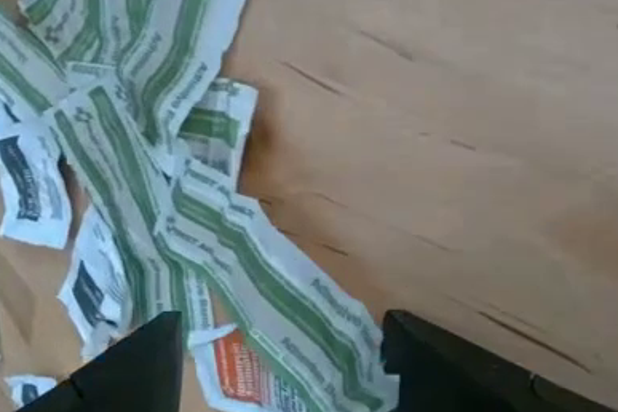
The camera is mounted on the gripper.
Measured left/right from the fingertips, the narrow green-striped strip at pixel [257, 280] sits 0.7 centimetres to the left.
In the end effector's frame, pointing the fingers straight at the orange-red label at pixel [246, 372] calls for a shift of 1.0 centimetres to the left and 2.6 centimetres down.
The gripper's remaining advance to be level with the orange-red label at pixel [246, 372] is 2.1 centimetres.
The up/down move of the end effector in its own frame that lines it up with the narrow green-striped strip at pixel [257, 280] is 0.2 centimetres up.
